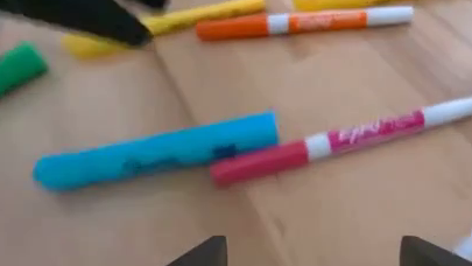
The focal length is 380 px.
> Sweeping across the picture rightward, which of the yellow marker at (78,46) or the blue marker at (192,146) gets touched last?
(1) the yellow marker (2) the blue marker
2
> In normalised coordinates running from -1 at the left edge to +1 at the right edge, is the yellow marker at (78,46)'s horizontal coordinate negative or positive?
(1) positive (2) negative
2
